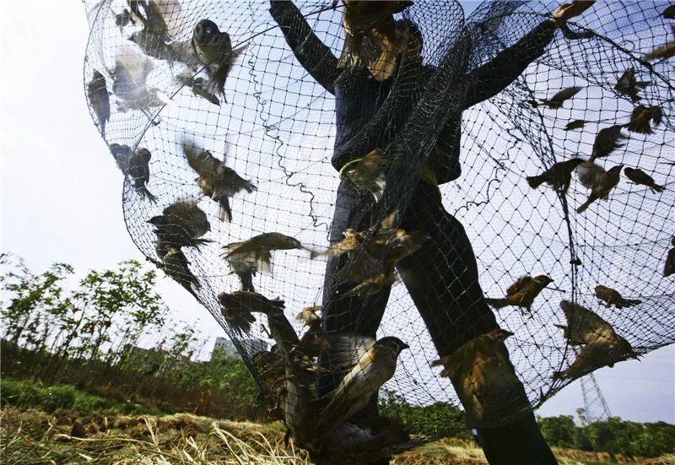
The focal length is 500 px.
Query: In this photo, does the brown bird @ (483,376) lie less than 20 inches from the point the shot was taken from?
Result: nope
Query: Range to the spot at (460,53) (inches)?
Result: about 32.5 inches
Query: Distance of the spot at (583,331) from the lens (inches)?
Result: about 31.6 inches
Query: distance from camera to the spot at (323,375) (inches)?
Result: about 30.4 inches
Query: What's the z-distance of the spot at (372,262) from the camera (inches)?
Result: about 30.0 inches
